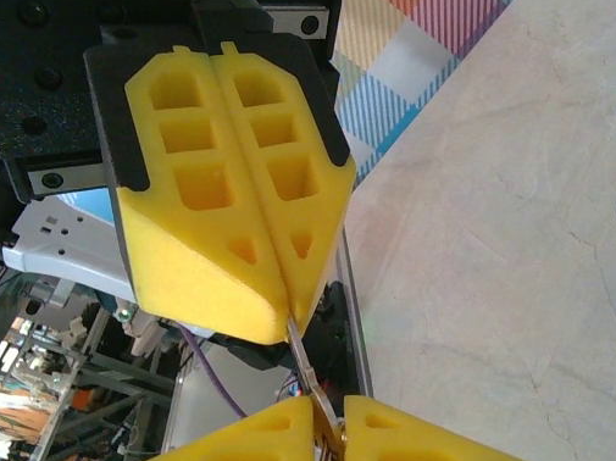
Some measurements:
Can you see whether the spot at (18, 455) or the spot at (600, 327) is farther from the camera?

The spot at (18, 455)

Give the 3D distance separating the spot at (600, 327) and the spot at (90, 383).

140.7 inches

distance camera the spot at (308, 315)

3.6 inches

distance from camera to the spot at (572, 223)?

13.6 inches

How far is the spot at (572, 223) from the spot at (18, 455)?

144.0 inches

